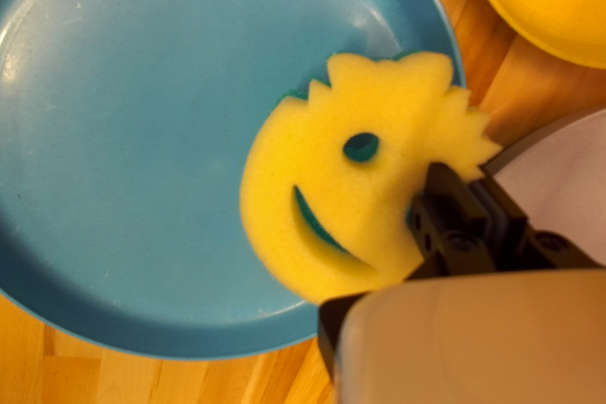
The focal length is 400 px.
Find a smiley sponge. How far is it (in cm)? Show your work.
Pixel: (380, 149)
Edges: (280, 281), (439, 53)
Span in the image = √((439 − 280)² + (281 − 53)²) = 278 px
Physical span ≈ 10.3 cm
Distance from the camera = focal length × physical span ÷ span in the image = 400 × 10.3 ÷ 278 = 14.8 cm
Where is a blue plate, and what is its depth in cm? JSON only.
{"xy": [109, 95], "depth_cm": 18.3}
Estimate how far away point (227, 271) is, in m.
0.24
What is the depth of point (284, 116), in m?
0.14
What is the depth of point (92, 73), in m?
0.18
